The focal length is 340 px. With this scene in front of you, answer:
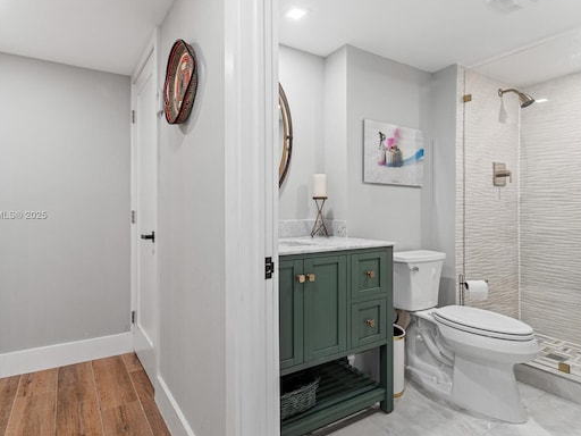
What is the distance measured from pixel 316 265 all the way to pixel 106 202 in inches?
74.8

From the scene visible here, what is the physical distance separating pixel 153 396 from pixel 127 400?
15 centimetres

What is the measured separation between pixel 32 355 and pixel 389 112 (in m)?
3.14

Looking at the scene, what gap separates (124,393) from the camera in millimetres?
2080

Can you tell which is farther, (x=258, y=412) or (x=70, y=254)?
(x=70, y=254)

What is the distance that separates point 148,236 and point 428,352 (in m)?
2.02

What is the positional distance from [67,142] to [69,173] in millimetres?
229

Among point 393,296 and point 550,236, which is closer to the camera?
point 393,296

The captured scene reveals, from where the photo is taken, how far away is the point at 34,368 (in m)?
2.33

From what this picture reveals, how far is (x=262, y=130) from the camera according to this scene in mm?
1125

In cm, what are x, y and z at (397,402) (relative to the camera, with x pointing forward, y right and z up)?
(209, 63, -109)

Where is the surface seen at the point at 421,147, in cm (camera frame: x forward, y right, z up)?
(278, 102, 56)

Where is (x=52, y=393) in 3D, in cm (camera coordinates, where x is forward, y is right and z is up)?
(204, -149, -110)

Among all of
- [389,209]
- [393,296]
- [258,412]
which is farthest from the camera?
[389,209]

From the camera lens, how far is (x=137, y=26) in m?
1.97

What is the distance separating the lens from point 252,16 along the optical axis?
109 centimetres

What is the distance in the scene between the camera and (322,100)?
8.18 ft

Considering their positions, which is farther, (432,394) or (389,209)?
(389,209)

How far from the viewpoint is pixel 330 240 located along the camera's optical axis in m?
2.10

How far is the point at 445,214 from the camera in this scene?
2771mm

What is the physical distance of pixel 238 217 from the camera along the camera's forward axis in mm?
1104

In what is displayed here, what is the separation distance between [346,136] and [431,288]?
1.17 metres

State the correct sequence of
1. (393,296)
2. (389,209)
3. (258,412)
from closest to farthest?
(258,412) < (393,296) < (389,209)
